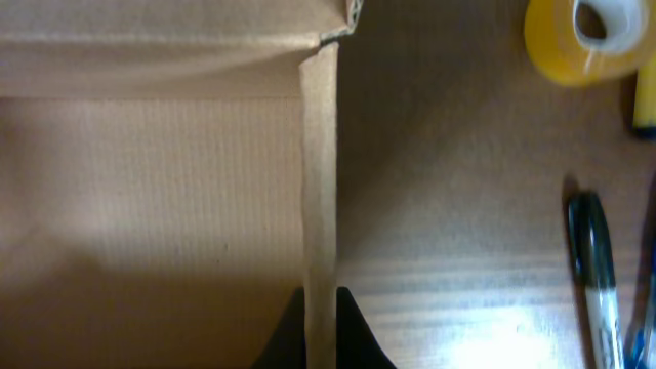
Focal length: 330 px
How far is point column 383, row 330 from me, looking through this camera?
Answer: about 17.3 centimeters
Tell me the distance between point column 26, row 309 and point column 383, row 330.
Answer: about 17.8 centimeters
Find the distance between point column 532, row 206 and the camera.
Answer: about 17.4 centimeters
